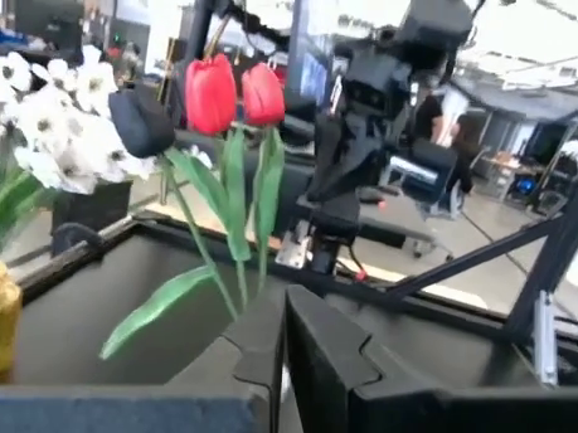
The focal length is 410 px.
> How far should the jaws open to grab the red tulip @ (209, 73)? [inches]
Best guess: 1.3 in.
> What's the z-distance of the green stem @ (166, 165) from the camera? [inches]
The depth is 10.9 in.
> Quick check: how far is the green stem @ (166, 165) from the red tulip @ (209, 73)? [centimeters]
roughly 6.6 cm
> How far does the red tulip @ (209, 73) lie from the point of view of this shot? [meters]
0.250 m, roughly.
